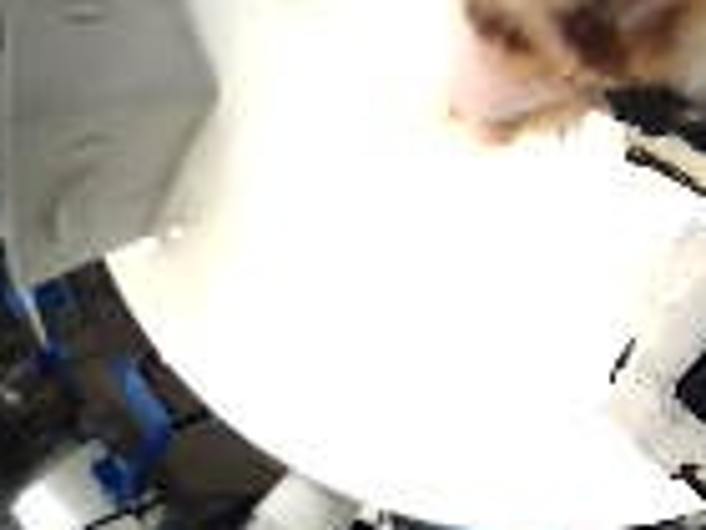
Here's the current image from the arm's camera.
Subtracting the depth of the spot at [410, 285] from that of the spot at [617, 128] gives -3.9 inches.
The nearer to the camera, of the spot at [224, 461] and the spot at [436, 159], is the spot at [436, 159].
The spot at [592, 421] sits 7.2 inches from the camera.
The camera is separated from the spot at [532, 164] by 6.4 inches.
